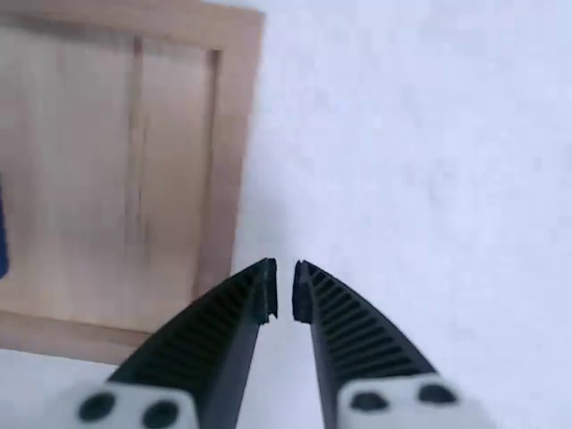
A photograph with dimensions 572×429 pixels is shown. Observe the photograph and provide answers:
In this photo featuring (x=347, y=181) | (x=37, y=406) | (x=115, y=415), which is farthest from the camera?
(x=37, y=406)

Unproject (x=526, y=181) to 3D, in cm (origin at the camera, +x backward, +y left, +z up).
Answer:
(-12.1, -6.9, 1.0)

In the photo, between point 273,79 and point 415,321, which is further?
point 415,321

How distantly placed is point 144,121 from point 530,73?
0.351ft

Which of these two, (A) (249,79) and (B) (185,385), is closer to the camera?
(B) (185,385)

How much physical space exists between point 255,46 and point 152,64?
29mm

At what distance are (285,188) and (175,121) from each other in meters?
0.037

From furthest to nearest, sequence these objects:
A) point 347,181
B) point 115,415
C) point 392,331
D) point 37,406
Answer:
1. point 37,406
2. point 347,181
3. point 392,331
4. point 115,415

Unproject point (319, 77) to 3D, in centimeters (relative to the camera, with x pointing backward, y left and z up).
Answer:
(-11.0, -0.7, 3.7)

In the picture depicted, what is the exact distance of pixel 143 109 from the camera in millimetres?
115

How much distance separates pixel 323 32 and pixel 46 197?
0.322 ft

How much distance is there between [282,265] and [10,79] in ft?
0.315

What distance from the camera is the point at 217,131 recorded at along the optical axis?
4.56 inches

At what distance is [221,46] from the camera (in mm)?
106

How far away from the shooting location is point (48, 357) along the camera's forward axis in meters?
0.154

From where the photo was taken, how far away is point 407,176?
0.122m

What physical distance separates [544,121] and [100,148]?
0.128 m

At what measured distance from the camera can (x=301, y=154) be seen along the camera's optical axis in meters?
0.119

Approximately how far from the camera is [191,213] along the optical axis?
12.7 cm

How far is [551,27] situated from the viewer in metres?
0.104

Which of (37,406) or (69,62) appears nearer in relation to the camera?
(69,62)

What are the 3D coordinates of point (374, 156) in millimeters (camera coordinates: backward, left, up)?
(-119, -24, 17)

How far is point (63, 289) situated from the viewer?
0.465 feet
